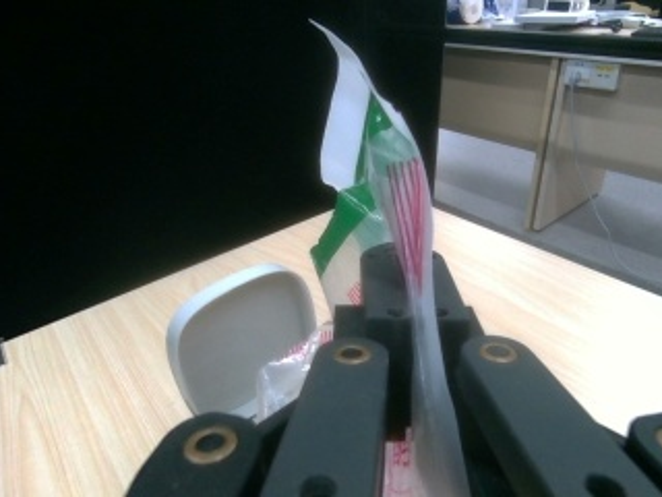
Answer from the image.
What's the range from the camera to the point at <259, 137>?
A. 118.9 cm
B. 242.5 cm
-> A.
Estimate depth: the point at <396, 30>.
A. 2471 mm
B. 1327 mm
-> B.
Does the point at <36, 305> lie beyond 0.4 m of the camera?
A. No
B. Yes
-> B.
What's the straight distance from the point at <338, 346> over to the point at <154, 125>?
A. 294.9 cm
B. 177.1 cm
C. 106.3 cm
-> C.
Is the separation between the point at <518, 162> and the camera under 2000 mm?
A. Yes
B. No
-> B.
